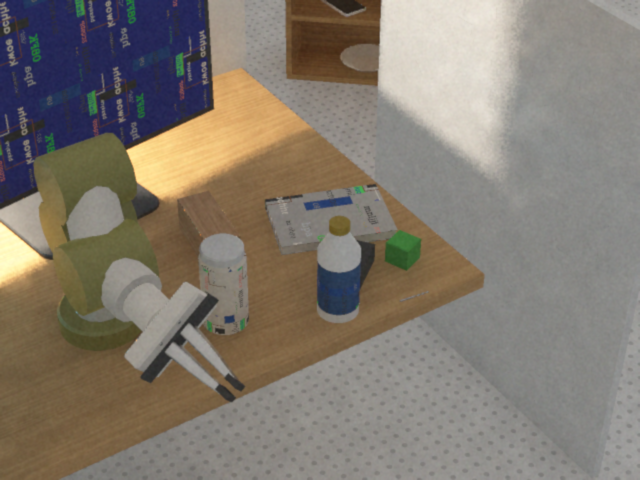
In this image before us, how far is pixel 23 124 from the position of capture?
182.5 cm

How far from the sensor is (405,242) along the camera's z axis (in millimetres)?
1868

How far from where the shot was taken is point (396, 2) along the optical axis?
96.04 inches

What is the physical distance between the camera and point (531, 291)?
2.384m

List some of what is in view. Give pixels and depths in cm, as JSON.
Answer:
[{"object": "monitor", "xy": [93, 86], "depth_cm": 188.4}, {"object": "book", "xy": [315, 210], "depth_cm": 196.8}]

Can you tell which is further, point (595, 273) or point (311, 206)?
point (595, 273)

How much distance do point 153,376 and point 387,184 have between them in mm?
1300

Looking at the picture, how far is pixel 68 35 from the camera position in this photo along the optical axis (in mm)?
1806

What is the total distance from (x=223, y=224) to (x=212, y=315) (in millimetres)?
185

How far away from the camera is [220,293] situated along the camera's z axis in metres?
1.706

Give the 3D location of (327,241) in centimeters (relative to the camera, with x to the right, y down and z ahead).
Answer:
(1.0, 0.2, 171.8)

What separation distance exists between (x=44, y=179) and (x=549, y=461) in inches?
51.11

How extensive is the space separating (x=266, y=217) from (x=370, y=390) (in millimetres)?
752

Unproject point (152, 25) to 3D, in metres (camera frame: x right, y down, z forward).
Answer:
(-0.259, -0.331, 1.910)

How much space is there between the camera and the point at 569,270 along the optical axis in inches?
88.90

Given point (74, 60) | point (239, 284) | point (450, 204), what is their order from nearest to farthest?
point (239, 284) < point (74, 60) < point (450, 204)

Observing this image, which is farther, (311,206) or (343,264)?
(311,206)

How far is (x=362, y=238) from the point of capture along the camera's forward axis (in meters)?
1.925
